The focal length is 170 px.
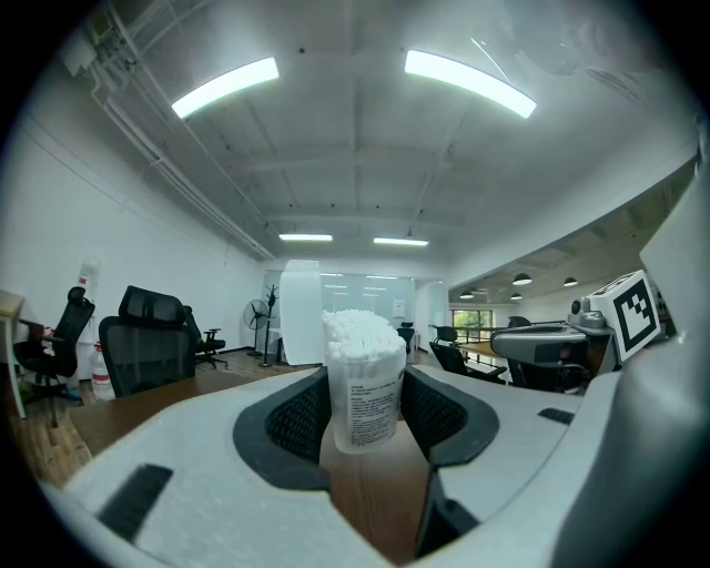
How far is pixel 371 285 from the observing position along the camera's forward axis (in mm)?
4441

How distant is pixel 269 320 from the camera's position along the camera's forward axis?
10.392ft

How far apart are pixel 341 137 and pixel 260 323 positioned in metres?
4.307

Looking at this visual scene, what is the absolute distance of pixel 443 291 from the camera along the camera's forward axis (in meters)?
4.548

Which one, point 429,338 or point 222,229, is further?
point 429,338

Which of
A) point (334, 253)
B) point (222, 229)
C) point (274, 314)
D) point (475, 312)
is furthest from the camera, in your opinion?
point (475, 312)

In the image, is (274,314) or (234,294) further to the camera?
(274,314)

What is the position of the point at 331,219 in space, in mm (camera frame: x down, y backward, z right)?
(-1547, -3792, -717)

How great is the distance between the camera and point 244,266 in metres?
3.729

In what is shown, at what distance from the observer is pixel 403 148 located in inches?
86.14

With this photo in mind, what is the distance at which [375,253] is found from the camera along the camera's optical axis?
15.236ft

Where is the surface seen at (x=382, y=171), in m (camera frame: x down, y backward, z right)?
(-2.046, -2.691, 0.374)

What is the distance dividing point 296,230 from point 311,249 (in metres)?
0.704

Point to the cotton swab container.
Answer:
(364, 378)

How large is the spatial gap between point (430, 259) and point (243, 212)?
200.78 inches

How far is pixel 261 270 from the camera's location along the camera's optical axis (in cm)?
439.3

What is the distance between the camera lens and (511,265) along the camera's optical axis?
2442 millimetres

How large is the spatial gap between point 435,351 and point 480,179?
3203mm
